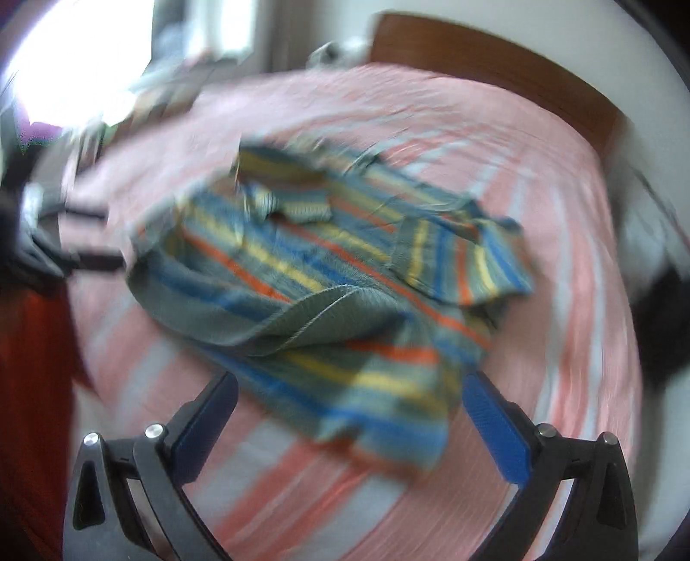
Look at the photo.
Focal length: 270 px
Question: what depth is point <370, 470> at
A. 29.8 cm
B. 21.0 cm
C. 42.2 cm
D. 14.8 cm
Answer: D

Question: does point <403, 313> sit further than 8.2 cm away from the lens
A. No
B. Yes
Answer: B

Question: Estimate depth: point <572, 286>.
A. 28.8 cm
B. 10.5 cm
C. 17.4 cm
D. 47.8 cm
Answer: A

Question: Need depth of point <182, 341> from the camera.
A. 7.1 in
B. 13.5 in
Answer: A

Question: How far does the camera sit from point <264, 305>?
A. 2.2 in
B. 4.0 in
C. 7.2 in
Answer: C

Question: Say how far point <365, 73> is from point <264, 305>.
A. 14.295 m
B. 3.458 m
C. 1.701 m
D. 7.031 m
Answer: C

